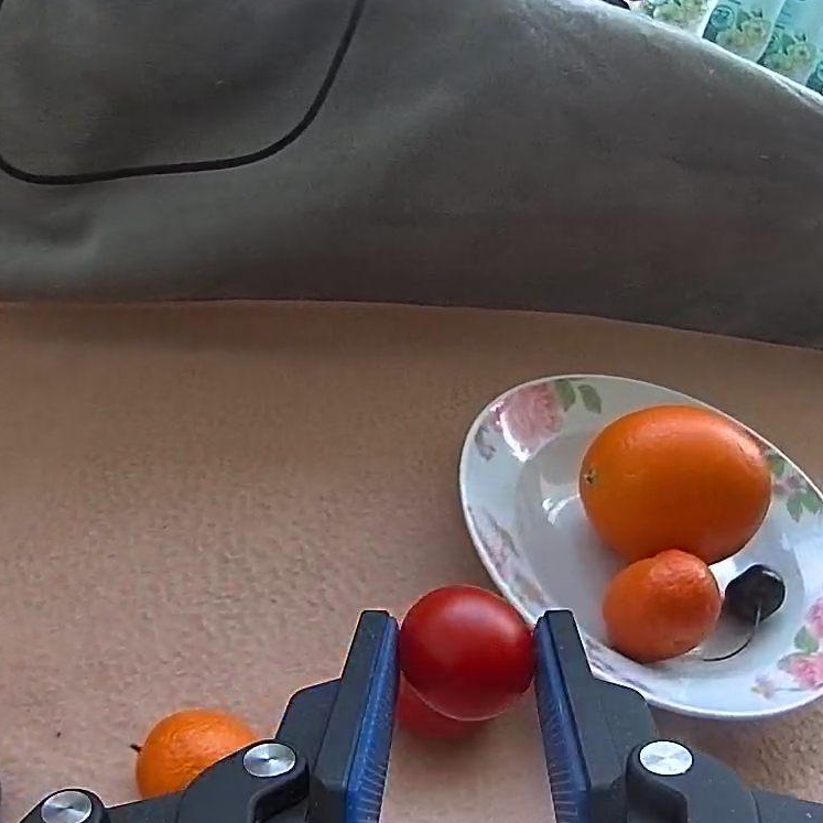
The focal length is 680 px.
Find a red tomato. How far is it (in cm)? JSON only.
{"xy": [469, 650], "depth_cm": 11.1}
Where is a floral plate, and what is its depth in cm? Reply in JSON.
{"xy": [513, 495], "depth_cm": 26.1}
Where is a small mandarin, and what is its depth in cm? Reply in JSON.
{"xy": [660, 603], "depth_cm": 21.1}
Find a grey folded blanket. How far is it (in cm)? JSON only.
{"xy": [370, 141], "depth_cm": 27.0}
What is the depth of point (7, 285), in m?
0.265
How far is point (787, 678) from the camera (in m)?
0.213
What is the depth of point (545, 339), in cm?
36.6
